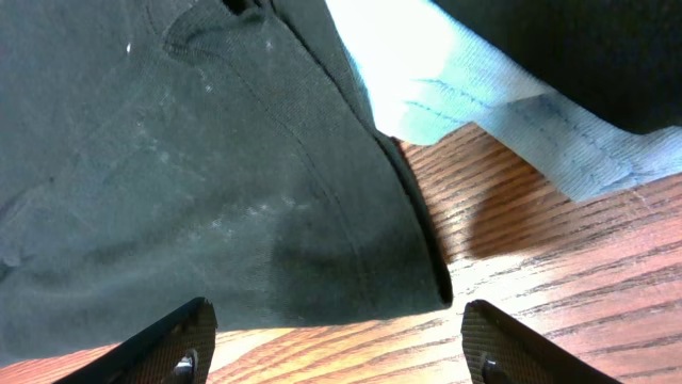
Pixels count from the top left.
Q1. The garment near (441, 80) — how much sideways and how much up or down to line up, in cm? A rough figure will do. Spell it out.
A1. Right: three centimetres, up: six centimetres

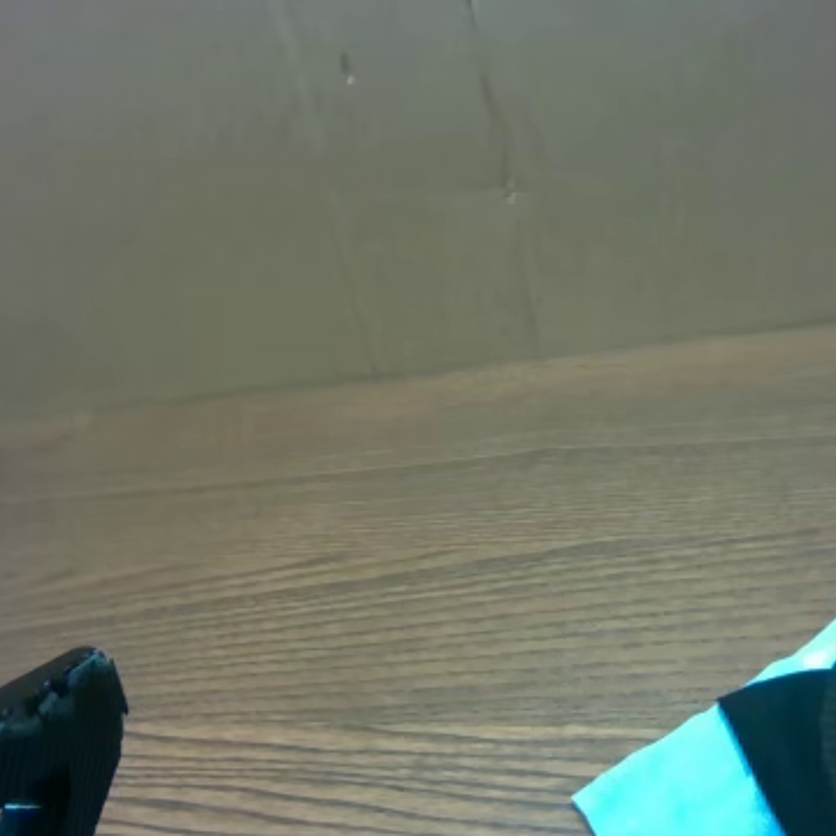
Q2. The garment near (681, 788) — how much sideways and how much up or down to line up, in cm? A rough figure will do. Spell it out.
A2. Right: seven centimetres, down: sixteen centimetres

